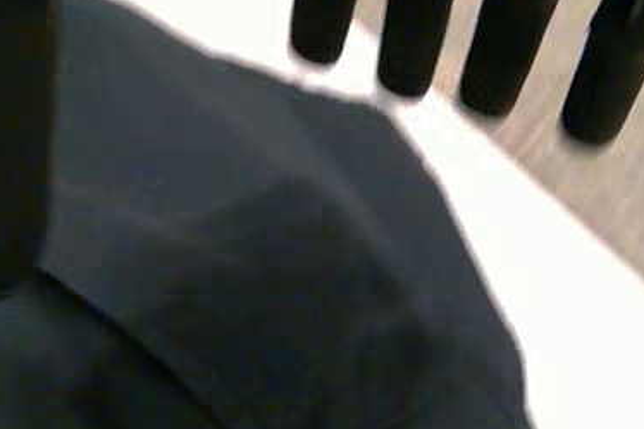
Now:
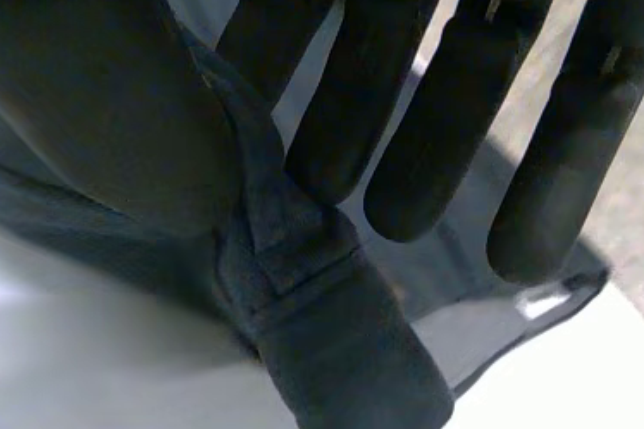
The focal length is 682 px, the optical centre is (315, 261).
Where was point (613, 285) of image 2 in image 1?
out of view
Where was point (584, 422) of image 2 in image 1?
out of view
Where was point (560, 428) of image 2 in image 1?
out of view
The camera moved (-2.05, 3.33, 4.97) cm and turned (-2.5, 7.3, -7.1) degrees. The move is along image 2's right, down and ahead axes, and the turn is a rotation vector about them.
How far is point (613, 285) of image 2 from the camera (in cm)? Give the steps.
In image 1: out of view, so can't triangulate
Depth ~ 58.1 cm
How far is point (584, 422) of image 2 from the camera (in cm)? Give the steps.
In image 1: out of view, so can't triangulate
Depth ~ 41.9 cm
